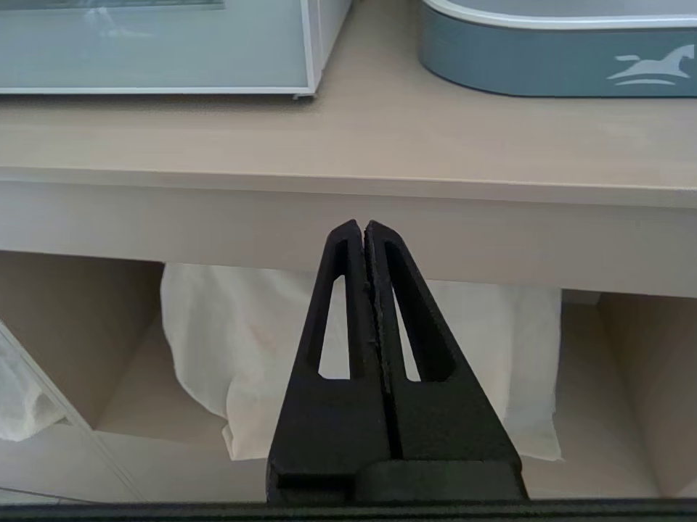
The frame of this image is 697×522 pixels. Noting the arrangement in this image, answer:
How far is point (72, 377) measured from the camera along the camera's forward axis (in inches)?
25.48

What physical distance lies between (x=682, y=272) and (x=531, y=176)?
0.14 metres

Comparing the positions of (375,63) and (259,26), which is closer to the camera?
(259,26)

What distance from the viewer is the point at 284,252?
1.220ft

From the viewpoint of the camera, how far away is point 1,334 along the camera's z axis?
0.54 m

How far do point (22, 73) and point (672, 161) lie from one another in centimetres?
50.5

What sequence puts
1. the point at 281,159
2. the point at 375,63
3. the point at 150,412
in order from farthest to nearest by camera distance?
1. the point at 150,412
2. the point at 375,63
3. the point at 281,159

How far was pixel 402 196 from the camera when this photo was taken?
320 mm

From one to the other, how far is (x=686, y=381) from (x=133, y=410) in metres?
0.78

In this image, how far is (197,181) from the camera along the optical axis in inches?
12.85

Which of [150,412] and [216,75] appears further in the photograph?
[150,412]

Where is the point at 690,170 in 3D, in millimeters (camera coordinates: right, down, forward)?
(218, -58, 310)

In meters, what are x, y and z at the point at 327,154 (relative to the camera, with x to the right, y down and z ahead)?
(-0.016, -0.076, 0.333)

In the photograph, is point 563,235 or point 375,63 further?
point 375,63

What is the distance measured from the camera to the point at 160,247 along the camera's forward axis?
15.16 inches

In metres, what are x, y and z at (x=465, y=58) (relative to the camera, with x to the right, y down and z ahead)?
(0.095, -0.167, 0.390)

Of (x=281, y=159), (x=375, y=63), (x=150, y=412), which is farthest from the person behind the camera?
(x=150, y=412)

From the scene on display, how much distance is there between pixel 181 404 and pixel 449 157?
23.85 inches

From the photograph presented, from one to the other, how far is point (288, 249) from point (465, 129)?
0.16 m

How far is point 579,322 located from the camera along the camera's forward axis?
0.81m

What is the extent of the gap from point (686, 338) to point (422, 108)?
19.04 inches

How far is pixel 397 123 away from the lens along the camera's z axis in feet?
1.18

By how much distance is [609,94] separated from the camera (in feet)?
1.24
